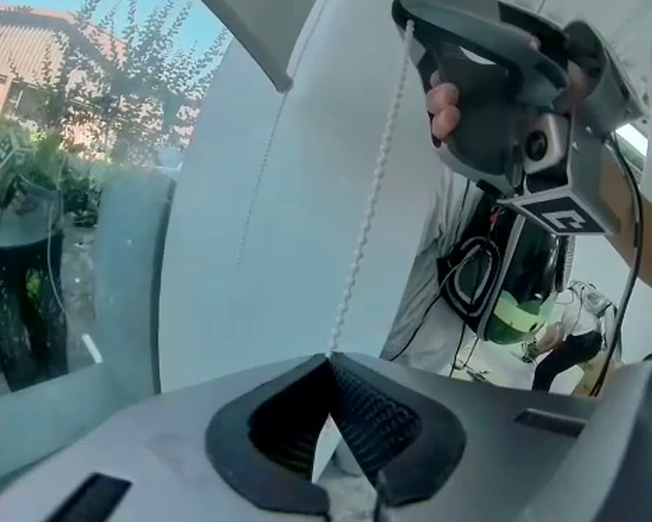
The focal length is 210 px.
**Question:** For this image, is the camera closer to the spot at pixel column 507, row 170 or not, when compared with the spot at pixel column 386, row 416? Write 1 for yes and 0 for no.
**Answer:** 0

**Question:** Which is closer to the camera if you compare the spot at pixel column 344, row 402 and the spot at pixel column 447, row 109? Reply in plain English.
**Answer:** When the spot at pixel column 344, row 402 and the spot at pixel column 447, row 109 are compared by distance to the camera, the closer is the spot at pixel column 344, row 402.

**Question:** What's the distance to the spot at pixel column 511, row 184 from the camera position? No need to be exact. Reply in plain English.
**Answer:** From the viewpoint of this photo, the spot at pixel column 511, row 184 is 11 centimeters away.

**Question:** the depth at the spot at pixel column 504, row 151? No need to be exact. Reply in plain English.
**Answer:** Relative to the camera, the spot at pixel column 504, row 151 sits at a depth of 11 centimeters.

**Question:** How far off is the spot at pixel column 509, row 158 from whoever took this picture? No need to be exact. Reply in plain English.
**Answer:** The picture puts the spot at pixel column 509, row 158 at a depth of 10 centimeters.

